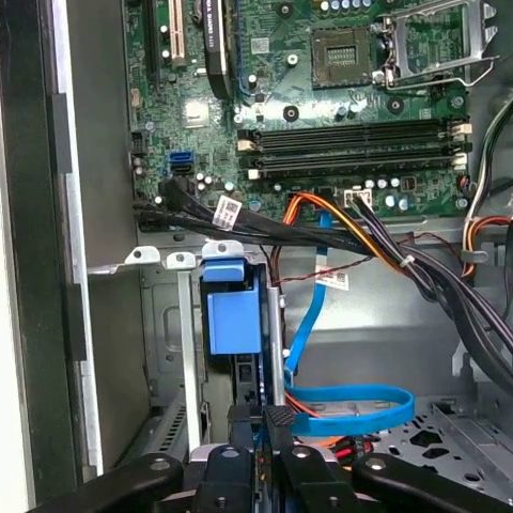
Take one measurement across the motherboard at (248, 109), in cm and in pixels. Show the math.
Actual size ≈ 24.6 cm
Edges: (130, 109), (467, 109)
Apparent size = 467 − 130 = 337 px
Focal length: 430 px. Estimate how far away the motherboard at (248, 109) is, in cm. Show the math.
Distance = focal length × actual size / apparent size = 430 × 24.6 / 337 = 31.4 cm
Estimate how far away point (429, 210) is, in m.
0.308
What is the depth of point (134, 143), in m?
0.314
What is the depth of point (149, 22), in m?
0.307
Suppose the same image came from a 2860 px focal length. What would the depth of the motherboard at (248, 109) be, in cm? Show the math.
Distance = focal length × actual size / apparent size = 2860 × 24.6 / 337 = 208.8 cm
